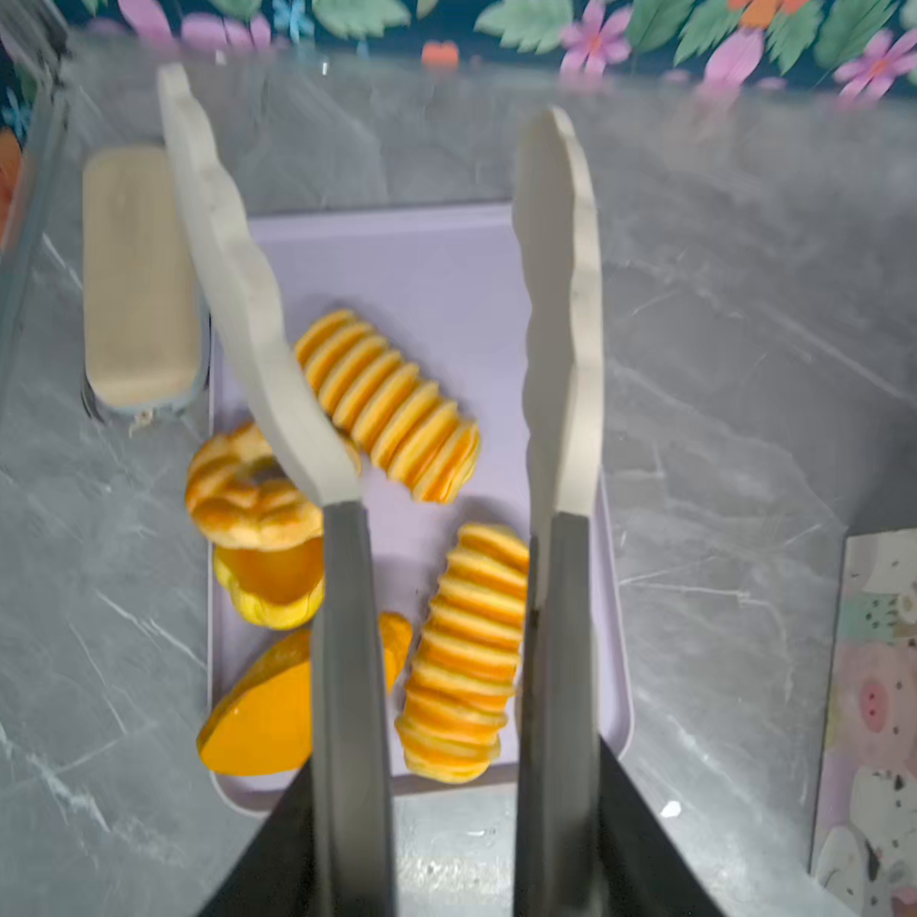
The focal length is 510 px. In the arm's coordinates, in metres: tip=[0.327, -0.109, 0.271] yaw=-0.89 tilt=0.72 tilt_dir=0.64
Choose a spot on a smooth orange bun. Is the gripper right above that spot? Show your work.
Smooth orange bun: at (260, 715)
Spot straight below the gripper: (444, 656)
Gap right in the image ≈ -0.102 m
Gap up in the image ≈ -0.028 m
Image right, in the arm's axes = (cos(yaw), sin(yaw)) = (cos(-0.89), sin(-0.89)) = (0.629, -0.777)
Image up, in the arm's axes = (-sin(yaw), cos(yaw)) = (0.777, 0.629)
Move = gap right * image right + gap up * image up = -0.102 * (0.629, -0.777) + (-0.028) * (0.777, 0.629) = (-0.086, 0.062) m
New position = tip + move = (0.327, -0.109) + (-0.086, 0.062) = (0.241, -0.047) m
Length of the move = sqrt((-0.086)^2 + 0.062^2) = 0.106 m
Lined up (within 0.02 m)? 0.106 >= 0.02, so no
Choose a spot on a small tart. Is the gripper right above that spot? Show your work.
Small tart: at (275, 591)
Spot straight below the gripper: (444, 656)
Gap right in the image ≈ -0.094 m
Gap up in the image ≈ 0.035 m
Image right, in the arm's axes = (cos(yaw), sin(yaw)) = (cos(-0.89), sin(-0.89)) = (0.629, -0.777)
Image up, in the arm's axes = (-sin(yaw), cos(yaw)) = (0.777, 0.629)
Move = gap right * image right + gap up * image up = -0.094 * (0.629, -0.777) + 0.035 * (0.777, 0.629) = (-0.032, 0.095) m
New position = tip + move = (0.327, -0.109) + (-0.032, 0.095) = (0.295, -0.014) m
Length of the move = sqrt((-0.032)^2 + 0.095^2) = 0.100 m
Lined up (within 0.02 m)? 0.100 >= 0.02, so no
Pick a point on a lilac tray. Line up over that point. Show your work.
Lilac tray: at (441, 263)
Spot straight below the gripper: (444, 656)
Gap right in the image ≈ -0.003 m
Gap up in the image ≈ 0.265 m
Image right, in the arm's axes = (cos(yaw), sin(yaw)) = (cos(-0.89), sin(-0.89)) = (0.629, -0.777)
Image up, in the arm's axes = (-sin(yaw), cos(yaw)) = (0.777, 0.629)
Move = gap right * image right + gap up * image up = -0.003 * (0.629, -0.777) + 0.265 * (0.777, 0.629) = (0.204, 0.169) m
New position = tip + move = (0.327, -0.109) + (0.204, 0.169) = (0.531, 0.060) m
Length of the move = sqrt(0.204^2 + 0.169^2) = 0.265 m
Lined up to begin with (within 0.02 m)? 0.265 >= 0.02, so no
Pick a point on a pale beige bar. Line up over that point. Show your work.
Pale beige bar: at (139, 278)
Spot straight below the gripper: (444, 656)
Gap right in the image ≈ -0.202 m
Gap up in the image ≈ 0.225 m
Image right, in the arm's axes = (cos(yaw), sin(yaw)) = (cos(-0.89), sin(-0.89)) = (0.629, -0.777)
Image up, in the arm's axes = (-sin(yaw), cos(yaw)) = (0.777, 0.629)
Move = gap right * image right + gap up * image up = -0.202 * (0.629, -0.777) + 0.225 * (0.777, 0.629) = (0.048, 0.298) m
New position = tip + move = (0.327, -0.109) + (0.048, 0.298) = (0.375, 0.189) m
Length of the move = sqrt(0.048^2 + 0.298^2) = 0.302 m
Lined up to begin with (within 0.02 m)? 0.302 >= 0.02, so no
